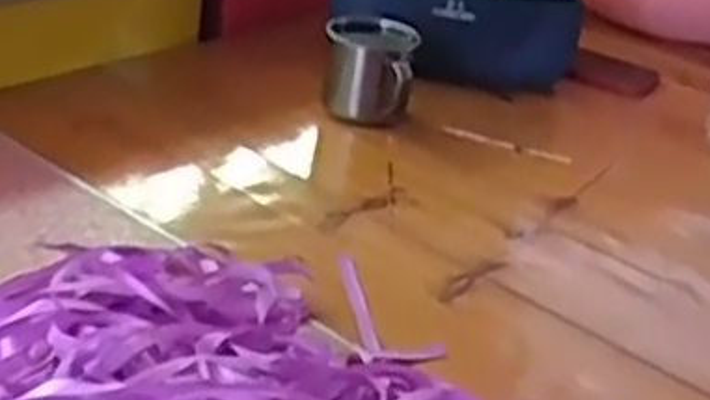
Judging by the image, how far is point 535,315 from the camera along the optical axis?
2.500 ft

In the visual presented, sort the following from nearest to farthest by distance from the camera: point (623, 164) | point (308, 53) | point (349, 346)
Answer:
point (349, 346)
point (623, 164)
point (308, 53)

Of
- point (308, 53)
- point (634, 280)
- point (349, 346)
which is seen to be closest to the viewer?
point (349, 346)

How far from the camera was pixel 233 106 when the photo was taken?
101.3 cm

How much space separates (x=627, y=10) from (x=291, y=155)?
65.6 centimetres

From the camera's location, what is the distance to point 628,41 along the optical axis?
52.36 inches

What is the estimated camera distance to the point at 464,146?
1.030 m

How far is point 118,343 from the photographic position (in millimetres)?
572

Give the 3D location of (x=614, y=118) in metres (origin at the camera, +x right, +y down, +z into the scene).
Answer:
(0.260, -0.082, 1.149)

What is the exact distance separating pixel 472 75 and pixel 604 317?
0.420 metres

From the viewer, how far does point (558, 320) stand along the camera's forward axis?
29.84 inches

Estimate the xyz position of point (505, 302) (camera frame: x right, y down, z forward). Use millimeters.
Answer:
(103, 70, 777)

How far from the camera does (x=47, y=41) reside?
0.978 meters

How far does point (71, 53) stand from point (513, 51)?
43.0 cm

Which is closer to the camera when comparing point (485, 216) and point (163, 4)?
point (485, 216)

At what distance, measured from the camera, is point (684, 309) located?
0.803 m

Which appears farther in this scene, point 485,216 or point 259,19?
point 259,19

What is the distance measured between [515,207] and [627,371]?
0.260m

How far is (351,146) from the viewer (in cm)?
100.8

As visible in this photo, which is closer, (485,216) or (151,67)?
(485,216)

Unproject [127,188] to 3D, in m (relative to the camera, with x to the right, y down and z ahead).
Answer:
(-0.172, -0.008, 0.859)

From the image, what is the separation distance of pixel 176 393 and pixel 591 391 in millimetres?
275

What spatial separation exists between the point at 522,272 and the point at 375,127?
0.813 ft
